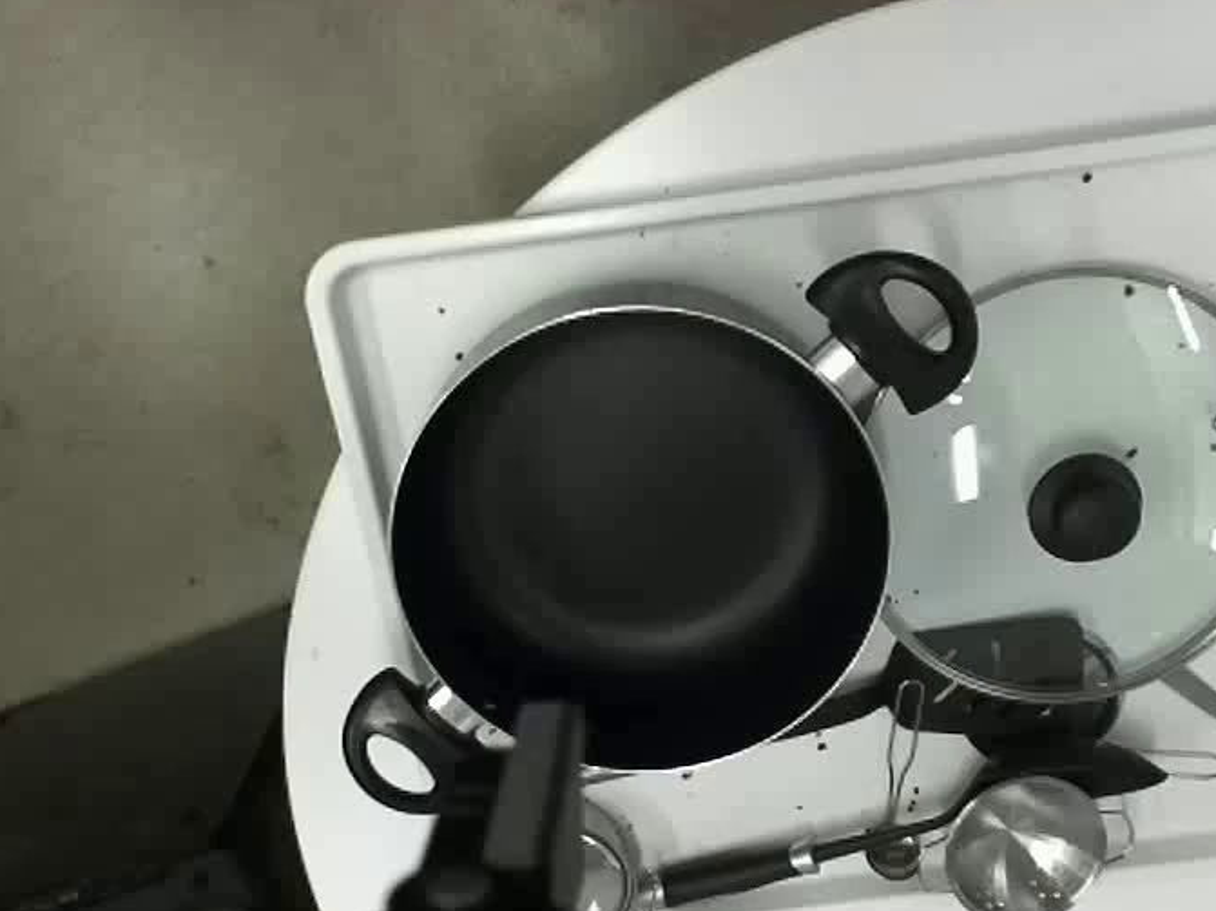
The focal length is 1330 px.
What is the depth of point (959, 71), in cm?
66.3
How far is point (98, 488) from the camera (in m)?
1.501
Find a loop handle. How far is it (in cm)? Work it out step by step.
Location: (890, 350)
Edge pixels: (848, 259), (963, 380)
Size in the image = √((963 − 848)² + (380 − 259)²) = 167 px
True size ≈ 7.6 cm
Depth = focal length × true size ÷ size in the image = 1330 × 7.6 ÷ 167 = 60.5 cm
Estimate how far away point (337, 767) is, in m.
0.821
